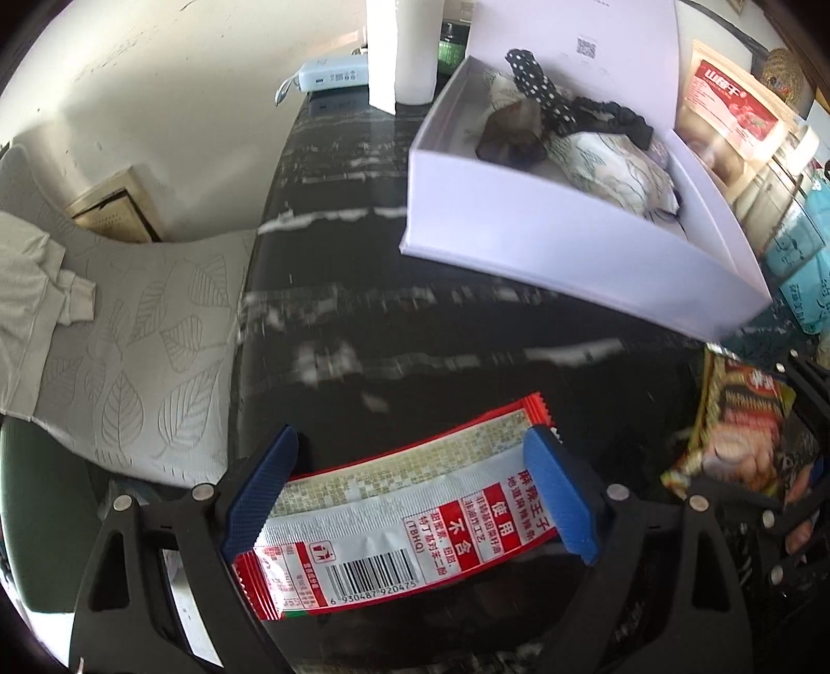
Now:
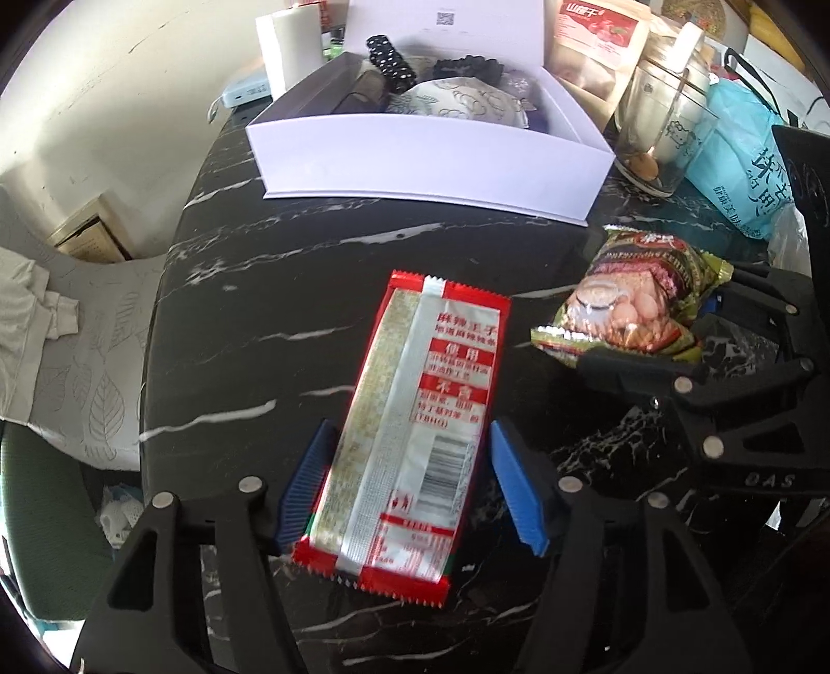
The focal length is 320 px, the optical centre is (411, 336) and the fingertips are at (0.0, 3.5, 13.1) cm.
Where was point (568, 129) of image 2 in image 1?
[717, 241]
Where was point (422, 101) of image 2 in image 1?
[583, 156]
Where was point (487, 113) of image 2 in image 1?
[653, 195]
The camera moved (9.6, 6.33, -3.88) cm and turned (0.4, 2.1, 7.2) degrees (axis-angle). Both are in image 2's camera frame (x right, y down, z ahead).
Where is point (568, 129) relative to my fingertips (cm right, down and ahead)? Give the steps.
Match in image 1: (717, 241)
Lens distortion: too large to triangulate
Estimated depth ≈ 21.1 cm
Right of the camera ≈ 13.7 cm
Down from the camera ≈ -18.1 cm
Offset = (right, down, depth) − fingertips = (13.7, -18.1, 21.1) − (0.0, 3.5, 13.1) = (13.7, -21.6, 8.0) cm
Would closing now pinch that exact spot? no
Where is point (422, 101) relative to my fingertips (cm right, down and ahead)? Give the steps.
Match in image 1: (583, 156)
Lens distortion: too large to triangulate
Estimated depth ≈ 23.2 cm
Right of the camera ≈ 1.0 cm
Down from the camera ≈ -21.3 cm
Offset = (right, down, depth) − fingertips = (1.0, -21.3, 23.2) − (0.0, 3.5, 13.1) = (1.0, -24.8, 10.1) cm
Would closing now pinch that exact spot? no
